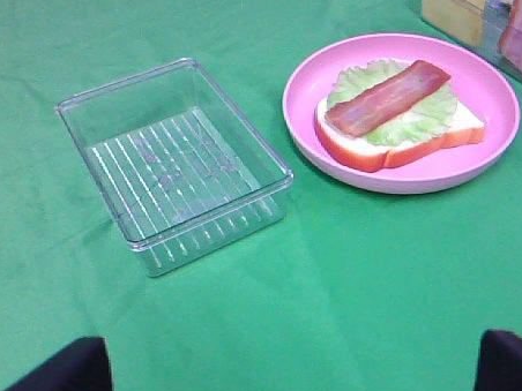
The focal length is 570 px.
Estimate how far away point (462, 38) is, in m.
0.62
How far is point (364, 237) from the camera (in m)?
0.46
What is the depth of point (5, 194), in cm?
49.5
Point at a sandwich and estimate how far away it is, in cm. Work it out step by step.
Position in the image: (389, 113)
Endpoints: (316, 135), (453, 93)
Apparent span = sqrt((453 - 316)^2 + (135 - 93)^2) = 143 px
Physical span: about 13.1 cm
Depth = focal length * physical span / apparent span = 570 * 13.1 / 143 = 52.2 cm
